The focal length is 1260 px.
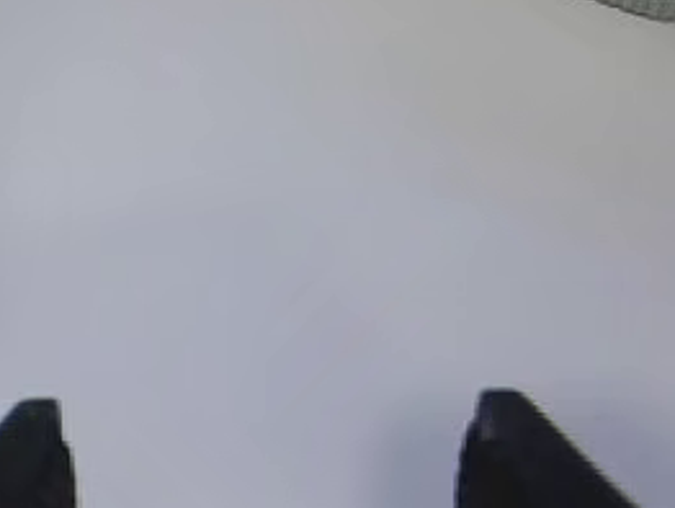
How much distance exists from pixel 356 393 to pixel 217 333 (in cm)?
5.2

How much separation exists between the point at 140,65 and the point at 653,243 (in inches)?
7.95

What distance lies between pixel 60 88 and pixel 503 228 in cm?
17.7

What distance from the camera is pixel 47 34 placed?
494 millimetres

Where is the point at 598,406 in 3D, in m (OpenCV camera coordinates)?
(0.084, 0.049, 0.420)

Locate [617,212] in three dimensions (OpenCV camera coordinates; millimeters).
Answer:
(98, -15, 450)

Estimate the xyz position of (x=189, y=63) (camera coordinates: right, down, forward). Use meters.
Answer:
(-0.058, -0.074, 0.485)

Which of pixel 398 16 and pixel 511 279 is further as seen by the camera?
pixel 398 16

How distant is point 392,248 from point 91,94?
0.437 feet

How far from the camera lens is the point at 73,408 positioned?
0.425 m

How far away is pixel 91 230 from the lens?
1.490 ft

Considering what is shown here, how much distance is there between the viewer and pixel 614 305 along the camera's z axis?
0.435 metres

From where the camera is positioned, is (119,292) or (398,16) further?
(398,16)

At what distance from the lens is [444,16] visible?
0.490 m

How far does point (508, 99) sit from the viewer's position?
472mm

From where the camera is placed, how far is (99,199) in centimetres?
46.0

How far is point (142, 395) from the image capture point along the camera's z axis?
426 mm

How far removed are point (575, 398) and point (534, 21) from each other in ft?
0.496

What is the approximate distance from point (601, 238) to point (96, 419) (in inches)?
7.24

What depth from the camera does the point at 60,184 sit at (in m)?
0.463

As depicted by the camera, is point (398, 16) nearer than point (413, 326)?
No
